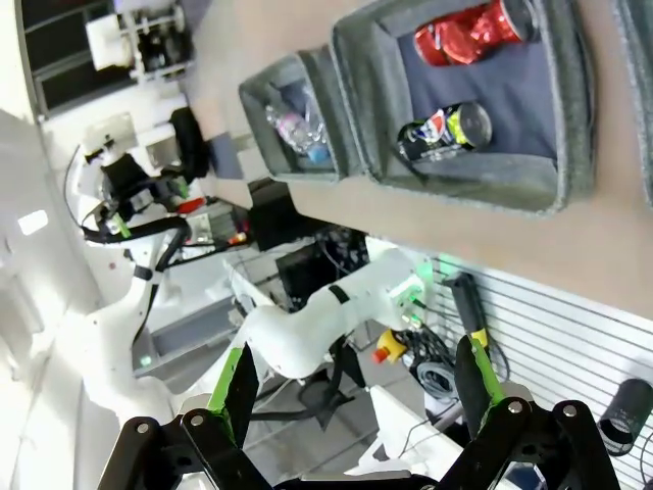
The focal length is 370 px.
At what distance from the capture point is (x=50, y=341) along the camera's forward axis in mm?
2509

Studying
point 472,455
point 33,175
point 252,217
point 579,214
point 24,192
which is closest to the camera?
point 472,455

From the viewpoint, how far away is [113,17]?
323.9 cm

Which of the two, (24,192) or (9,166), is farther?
(24,192)

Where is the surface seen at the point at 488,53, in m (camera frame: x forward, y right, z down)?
(0.322, 0.168, -0.204)

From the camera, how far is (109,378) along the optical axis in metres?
0.606

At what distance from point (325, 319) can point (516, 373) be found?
416mm

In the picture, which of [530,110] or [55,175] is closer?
[530,110]

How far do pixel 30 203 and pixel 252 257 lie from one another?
8.496ft

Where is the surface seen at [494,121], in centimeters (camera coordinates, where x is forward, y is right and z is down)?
(35.9, 18.3, -14.0)

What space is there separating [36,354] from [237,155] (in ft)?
7.192

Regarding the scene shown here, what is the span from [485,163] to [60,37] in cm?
557.3

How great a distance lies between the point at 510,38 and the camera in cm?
25.9

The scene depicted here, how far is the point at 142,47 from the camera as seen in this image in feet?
11.768

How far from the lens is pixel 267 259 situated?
3.050 m

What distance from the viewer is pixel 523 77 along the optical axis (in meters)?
0.300

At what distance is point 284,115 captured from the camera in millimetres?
697

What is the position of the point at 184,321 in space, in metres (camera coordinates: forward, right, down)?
(4.579, -1.800, 0.877)

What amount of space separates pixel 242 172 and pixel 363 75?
1332 millimetres

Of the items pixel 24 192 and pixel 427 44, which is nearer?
pixel 427 44

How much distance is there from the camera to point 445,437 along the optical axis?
0.821 meters

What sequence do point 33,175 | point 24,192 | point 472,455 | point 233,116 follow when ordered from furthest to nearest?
1. point 33,175
2. point 24,192
3. point 233,116
4. point 472,455

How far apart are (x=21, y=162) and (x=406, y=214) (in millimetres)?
4301
